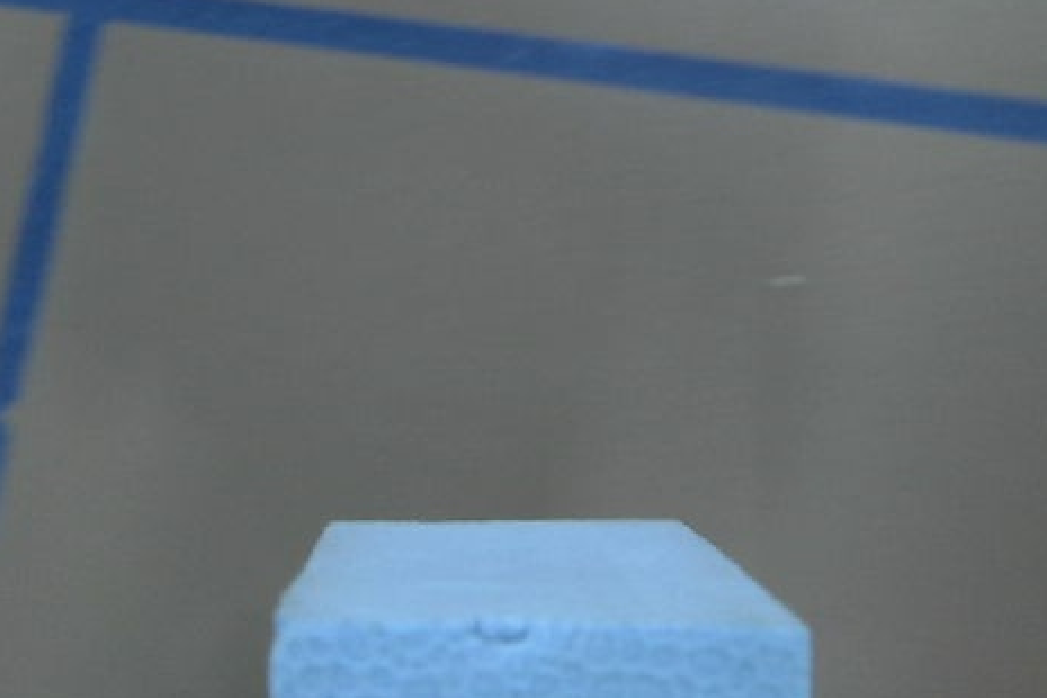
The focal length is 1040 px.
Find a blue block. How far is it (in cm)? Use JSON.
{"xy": [424, 633], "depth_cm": 13.0}
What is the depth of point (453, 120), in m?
0.284
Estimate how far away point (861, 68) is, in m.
0.279
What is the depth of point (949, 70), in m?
0.278
